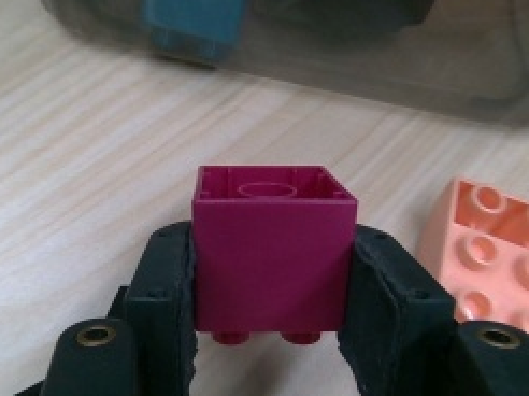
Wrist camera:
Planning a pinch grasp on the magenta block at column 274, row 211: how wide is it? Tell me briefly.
Around 1 in, I'd say.
